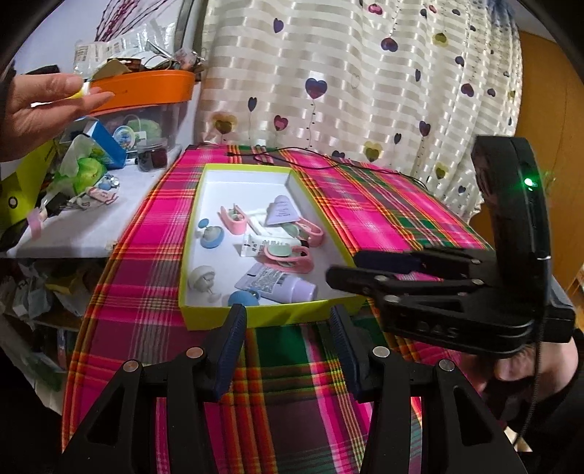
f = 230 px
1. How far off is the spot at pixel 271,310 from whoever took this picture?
Approximately 0.158 m.
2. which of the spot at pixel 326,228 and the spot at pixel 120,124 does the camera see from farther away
The farther one is the spot at pixel 120,124.
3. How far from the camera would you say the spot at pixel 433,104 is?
Roughly 0.613 m.
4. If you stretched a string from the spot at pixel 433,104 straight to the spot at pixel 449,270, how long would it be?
Just about 0.873 m.
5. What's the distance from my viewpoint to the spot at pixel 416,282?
About 0.115 m.
